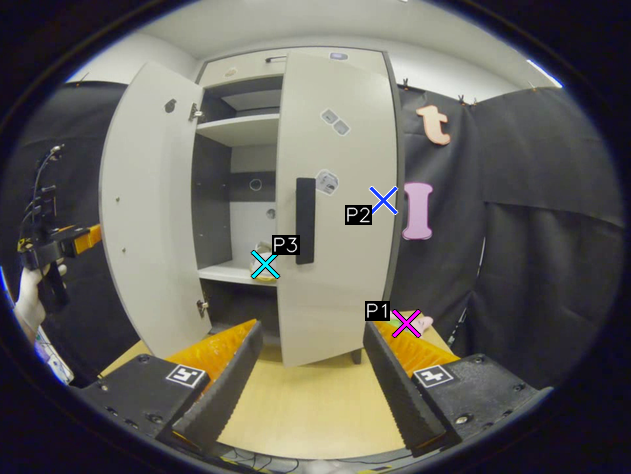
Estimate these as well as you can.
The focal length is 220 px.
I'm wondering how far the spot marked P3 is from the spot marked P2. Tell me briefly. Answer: Looks like 0.307 metres.
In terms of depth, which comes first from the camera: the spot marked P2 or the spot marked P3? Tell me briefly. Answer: The spot marked P2 is in front.
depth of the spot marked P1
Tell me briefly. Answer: Approximately 0.675 metres.
